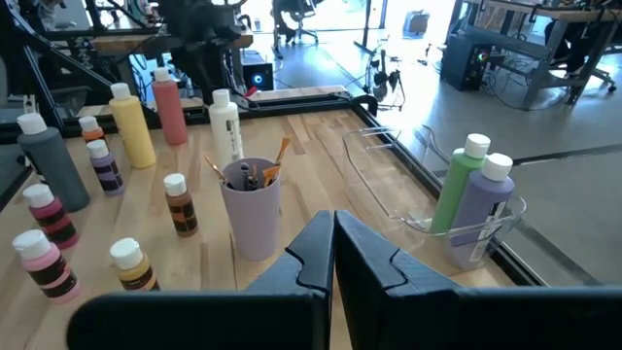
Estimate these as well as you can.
Question: Please compute the straight-line distance between the lavender cup at (254, 209) and the tall white paint bottle at (225, 126). Report lengths in cm. Round it. Spell it out.
Answer: twenty-one centimetres

Question: The lavender cup at (254, 209) closer than 70 centimetres to the lens?
Answer: yes

Question: How much extra distance from the camera does pixel (380, 63) have compared with the tall white paint bottle at (225, 126), in cm? Round it. Spell it out.
Answer: two hundred eight centimetres

